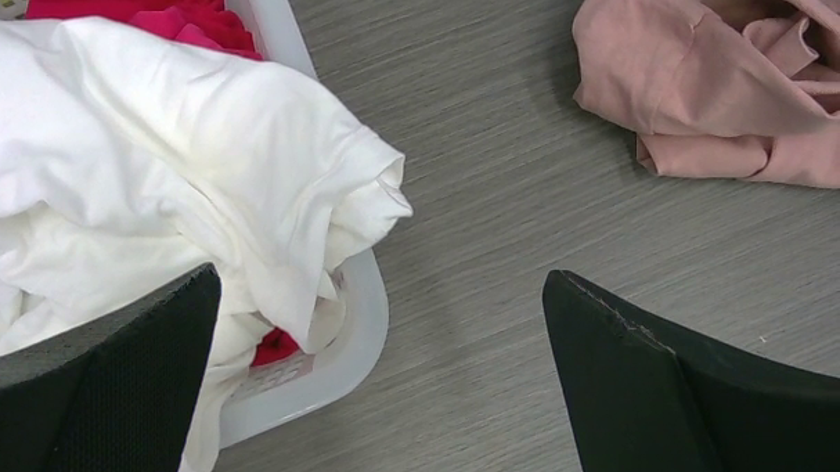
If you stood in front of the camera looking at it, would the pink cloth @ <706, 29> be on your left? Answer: Yes.
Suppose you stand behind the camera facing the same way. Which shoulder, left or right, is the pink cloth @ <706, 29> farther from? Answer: Left.
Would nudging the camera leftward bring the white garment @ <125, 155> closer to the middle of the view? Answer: Yes.
